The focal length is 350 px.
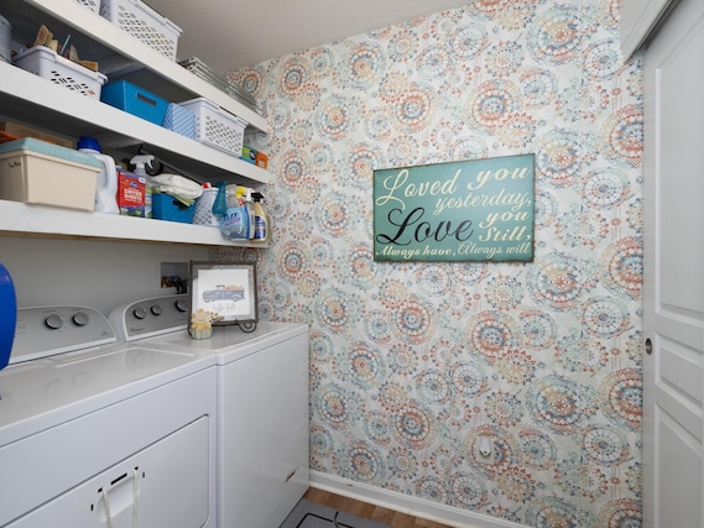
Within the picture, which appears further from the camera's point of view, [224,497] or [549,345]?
[549,345]

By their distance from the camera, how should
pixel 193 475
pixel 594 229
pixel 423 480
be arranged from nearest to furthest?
pixel 193 475 → pixel 594 229 → pixel 423 480

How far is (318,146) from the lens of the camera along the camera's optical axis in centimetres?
200

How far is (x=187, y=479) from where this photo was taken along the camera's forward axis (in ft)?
3.84

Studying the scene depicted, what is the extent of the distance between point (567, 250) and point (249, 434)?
5.26 feet

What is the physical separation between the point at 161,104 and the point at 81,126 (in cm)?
33

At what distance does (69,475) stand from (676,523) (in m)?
1.88

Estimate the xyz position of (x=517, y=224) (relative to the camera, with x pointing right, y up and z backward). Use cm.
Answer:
(76, 18, -163)

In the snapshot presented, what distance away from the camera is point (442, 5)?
170cm

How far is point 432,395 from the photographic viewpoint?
1776mm

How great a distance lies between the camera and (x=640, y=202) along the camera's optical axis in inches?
58.1

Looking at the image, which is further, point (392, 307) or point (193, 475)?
point (392, 307)

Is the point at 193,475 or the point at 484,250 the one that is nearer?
the point at 193,475

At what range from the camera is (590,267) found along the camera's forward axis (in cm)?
154

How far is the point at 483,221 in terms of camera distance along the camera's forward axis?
1.68 metres

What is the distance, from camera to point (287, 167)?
2080 millimetres

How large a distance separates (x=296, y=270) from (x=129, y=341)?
0.91 metres

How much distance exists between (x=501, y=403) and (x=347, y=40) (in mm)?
2065

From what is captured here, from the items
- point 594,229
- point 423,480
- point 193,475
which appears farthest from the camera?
point 423,480

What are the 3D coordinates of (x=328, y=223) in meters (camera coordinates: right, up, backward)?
(-0.14, 0.23, -1.98)

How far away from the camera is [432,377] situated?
1.78m

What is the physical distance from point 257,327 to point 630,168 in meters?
1.89

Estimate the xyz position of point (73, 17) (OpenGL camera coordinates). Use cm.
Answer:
(-91, 81, -110)
